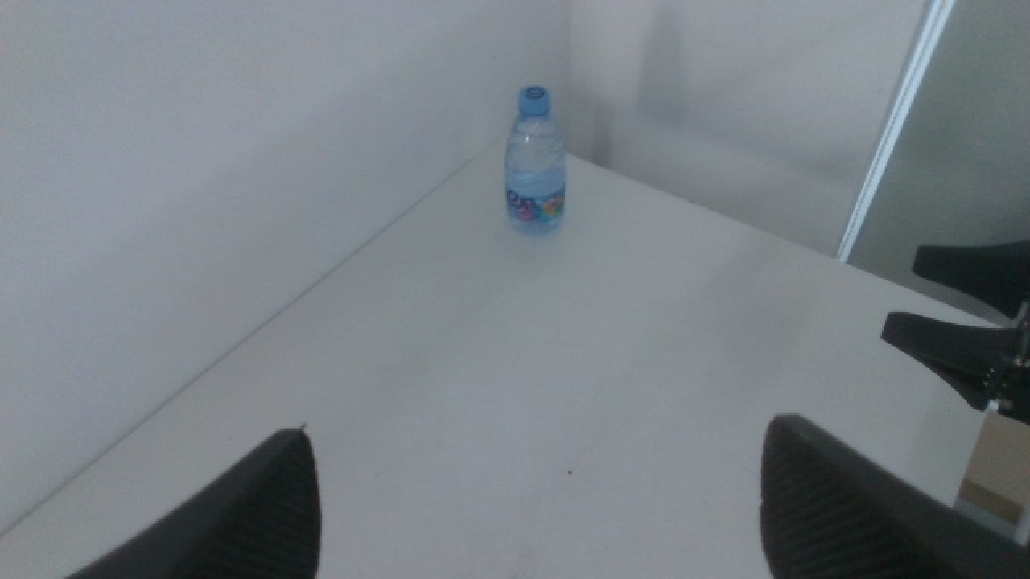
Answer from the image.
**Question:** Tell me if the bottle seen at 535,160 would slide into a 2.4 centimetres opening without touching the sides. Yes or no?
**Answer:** No

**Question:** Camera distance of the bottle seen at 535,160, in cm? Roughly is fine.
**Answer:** Close to 73 centimetres.

